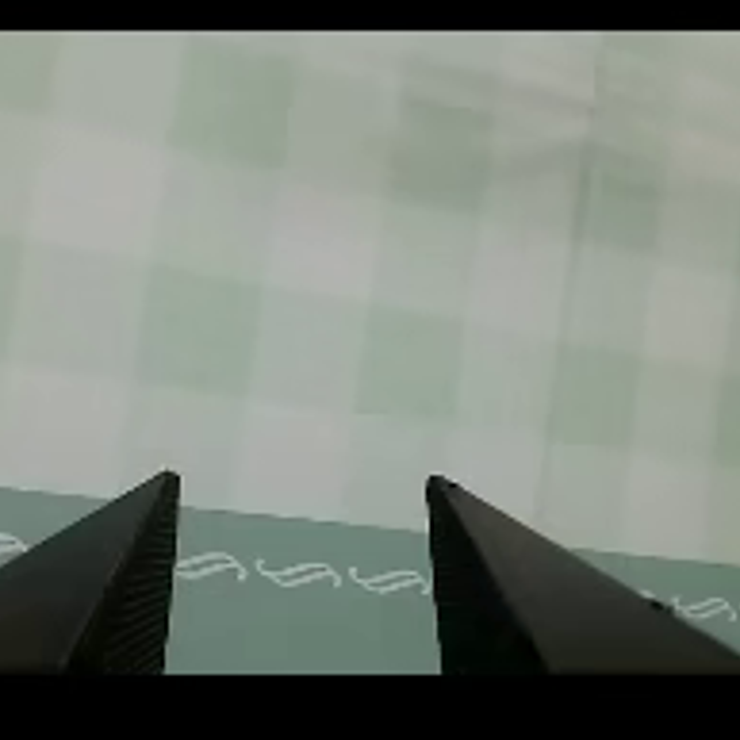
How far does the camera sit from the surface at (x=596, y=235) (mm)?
roughly 364 millimetres
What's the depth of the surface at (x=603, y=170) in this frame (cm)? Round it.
roughly 37 centimetres
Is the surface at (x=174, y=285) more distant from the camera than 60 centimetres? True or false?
false
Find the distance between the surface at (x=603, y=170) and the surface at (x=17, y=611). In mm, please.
roughly 329 millimetres
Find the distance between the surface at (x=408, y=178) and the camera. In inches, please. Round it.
roughly 13 inches
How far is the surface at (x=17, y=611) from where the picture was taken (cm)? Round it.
roughly 8 centimetres
